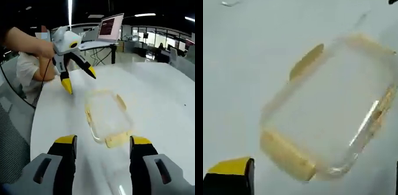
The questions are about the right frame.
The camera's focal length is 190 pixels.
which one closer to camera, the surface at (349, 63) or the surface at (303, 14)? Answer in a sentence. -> Out of the surface at (349, 63) and the surface at (303, 14), closest to the camera is the surface at (349, 63).
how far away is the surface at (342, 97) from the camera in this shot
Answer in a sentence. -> The camera sees the surface at (342, 97) at a depth of 210mm.
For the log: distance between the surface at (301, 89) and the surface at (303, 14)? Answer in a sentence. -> As the crow flies, the surface at (301, 89) to the surface at (303, 14) is 171mm.
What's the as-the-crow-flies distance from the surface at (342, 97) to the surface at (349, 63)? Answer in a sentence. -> The distance from the surface at (342, 97) to the surface at (349, 63) is 56mm.
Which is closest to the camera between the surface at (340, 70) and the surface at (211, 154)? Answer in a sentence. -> Comparing the surface at (340, 70) and the surface at (211, 154), the smaller distance from the camera belongs to the surface at (211, 154).
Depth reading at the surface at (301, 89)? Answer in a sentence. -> The camera's distance to the surface at (301, 89) comes out to 223mm.
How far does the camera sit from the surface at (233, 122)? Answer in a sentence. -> From the lens, the surface at (233, 122) is about 208mm away.
